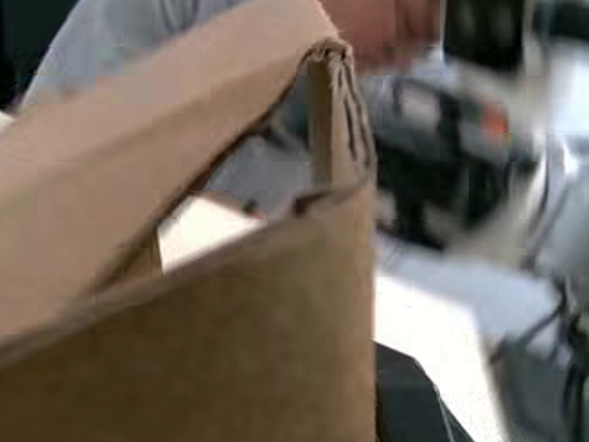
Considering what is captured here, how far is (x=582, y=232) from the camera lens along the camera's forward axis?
32.8 centimetres

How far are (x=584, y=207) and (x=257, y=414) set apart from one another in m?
0.303

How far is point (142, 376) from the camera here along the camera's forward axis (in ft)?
0.160

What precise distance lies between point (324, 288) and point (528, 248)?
275 millimetres

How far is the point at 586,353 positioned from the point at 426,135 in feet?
0.560

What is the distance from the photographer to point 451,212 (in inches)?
11.27

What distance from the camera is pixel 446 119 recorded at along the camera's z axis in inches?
10.95

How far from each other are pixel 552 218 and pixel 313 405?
281 millimetres

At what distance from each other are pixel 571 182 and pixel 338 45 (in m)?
0.272

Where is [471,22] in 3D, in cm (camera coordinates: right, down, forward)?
(6.5, -7.3, 27.3)

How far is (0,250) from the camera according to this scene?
63mm

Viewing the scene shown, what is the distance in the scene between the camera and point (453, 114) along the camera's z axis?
0.277m

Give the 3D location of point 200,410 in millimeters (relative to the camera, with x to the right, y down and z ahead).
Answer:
(-7, 14, 51)

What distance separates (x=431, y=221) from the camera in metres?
0.288

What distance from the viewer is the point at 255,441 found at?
0.053 metres

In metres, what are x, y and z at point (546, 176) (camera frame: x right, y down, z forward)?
(0.103, -0.017, 0.296)

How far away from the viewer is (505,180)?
0.281 meters
